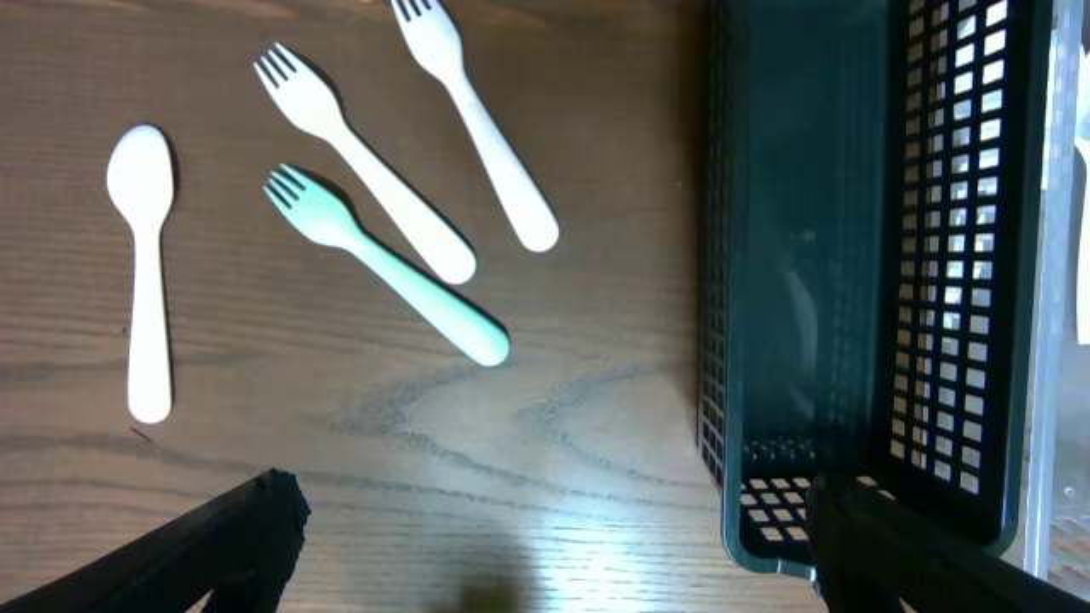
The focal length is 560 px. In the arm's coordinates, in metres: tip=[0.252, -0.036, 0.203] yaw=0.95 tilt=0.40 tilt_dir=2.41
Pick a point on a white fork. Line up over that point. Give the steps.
White fork: at (304, 99)
Where the gripper would land: (529, 343)
Offset right in the picture: about -0.119 m
Offset up in the picture: about 0.129 m
Picture right, in the arm's axes = (cos(yaw), sin(yaw)) = (cos(0.95), sin(0.95)) = (0.582, 0.813)
Picture up, in the arm's axes = (-sin(yaw), cos(yaw)) = (-0.813, 0.582)
Move = offset right * picture right + offset up * picture up = -0.119 * (0.582, 0.813) + 0.129 * (-0.813, 0.582) = (-0.174, -0.022) m
Target = tip + move = (0.252, -0.036) + (-0.174, -0.022) = (0.078, -0.058) m
Distance to move = sqrt((-0.174)^2 + (-0.022)^2) = 0.175 m
Lined up already (within 0.02 m)? 0.175 >= 0.02, so no
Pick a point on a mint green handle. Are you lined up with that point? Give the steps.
Mint green handle: at (479, 338)
Where the gripper would land: (529, 343)
Offset right in the picture: about -0.027 m
Offset up in the picture: about 0.003 m
Picture right, in the arm's axes = (cos(yaw), sin(yaw)) = (cos(0.95), sin(0.95)) = (0.582, 0.813)
Picture up, in the arm's axes = (-sin(yaw), cos(yaw)) = (-0.813, 0.582)
Move = offset right * picture right + offset up * picture up = -0.027 * (0.582, 0.813) + 0.003 * (-0.813, 0.582) = (-0.018, -0.020) m
Target = tip + move = (0.252, -0.036) + (-0.018, -0.020) = (0.234, -0.056) m
Distance to move = sqrt((-0.018)^2 + (-0.020)^2) = 0.027 m
Lined up (within 0.02 m)? 0.027 >= 0.02, so no
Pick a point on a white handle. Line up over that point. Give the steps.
White handle: at (426, 229)
Where the gripper would land: (529, 343)
Offset right in the picture: about -0.056 m
Offset up in the picture: about 0.062 m
Picture right, in the arm's axes = (cos(yaw), sin(yaw)) = (cos(0.95), sin(0.95)) = (0.582, 0.813)
Picture up, in the arm's axes = (-sin(yaw), cos(yaw)) = (-0.813, 0.582)
Move = offset right * picture right + offset up * picture up = -0.056 * (0.582, 0.813) + 0.062 * (-0.813, 0.582) = (-0.083, -0.009) m
Target = tip + move = (0.252, -0.036) + (-0.083, -0.009) = (0.169, -0.045) m
Distance to move = sqrt((-0.083)^2 + (-0.009)^2) = 0.083 m
Lined up already (within 0.02 m)? 0.083 >= 0.02, so no
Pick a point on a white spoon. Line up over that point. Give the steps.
White spoon: at (142, 171)
Where the gripper would land: (529, 343)
Offset right in the picture: about -0.206 m
Offset up in the picture: about 0.091 m
Picture right, in the arm's axes = (cos(yaw), sin(yaw)) = (cos(0.95), sin(0.95)) = (0.582, 0.813)
Picture up, in the arm's axes = (-sin(yaw), cos(yaw)) = (-0.813, 0.582)
Move = offset right * picture right + offset up * picture up = -0.206 * (0.582, 0.813) + 0.091 * (-0.813, 0.582) = (-0.194, -0.115) m
Target = tip + move = (0.252, -0.036) + (-0.194, -0.115) = (0.058, -0.151) m
Distance to move = sqrt((-0.194)^2 + (-0.115)^2) = 0.226 m
Lined up already (within 0.02 m)? 0.226 >= 0.02, so no
